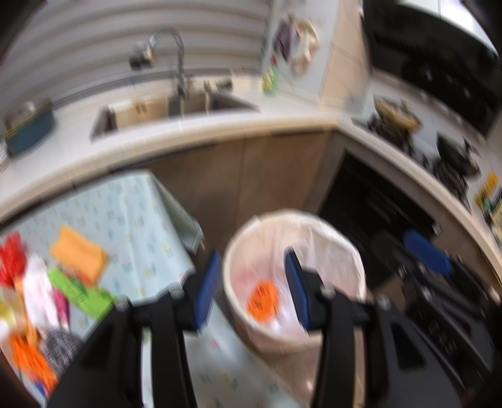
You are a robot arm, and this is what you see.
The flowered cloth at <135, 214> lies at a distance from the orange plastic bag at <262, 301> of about 34.1 cm.
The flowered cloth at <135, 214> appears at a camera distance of 29.8 cm.
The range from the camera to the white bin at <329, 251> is 37.4 cm.
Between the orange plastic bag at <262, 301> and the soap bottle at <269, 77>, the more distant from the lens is the soap bottle.
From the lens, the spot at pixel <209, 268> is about 9.9 cm away.
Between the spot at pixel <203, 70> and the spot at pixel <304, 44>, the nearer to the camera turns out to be the spot at pixel <304, 44>.
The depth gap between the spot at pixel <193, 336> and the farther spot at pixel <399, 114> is 48.1 cm.
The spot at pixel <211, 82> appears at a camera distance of 86.2 cm.
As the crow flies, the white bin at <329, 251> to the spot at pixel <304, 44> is 94.5 cm.
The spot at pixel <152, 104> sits 70.8 cm from the camera.
